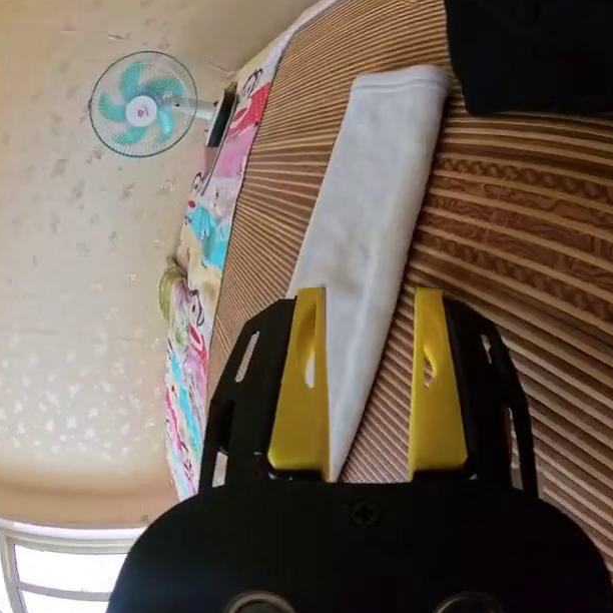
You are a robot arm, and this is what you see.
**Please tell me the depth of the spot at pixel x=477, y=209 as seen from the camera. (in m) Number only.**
0.14

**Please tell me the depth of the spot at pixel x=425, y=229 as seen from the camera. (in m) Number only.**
0.17

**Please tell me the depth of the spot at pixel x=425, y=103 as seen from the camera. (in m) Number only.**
0.15

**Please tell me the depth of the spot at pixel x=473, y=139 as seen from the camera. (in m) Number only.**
0.13

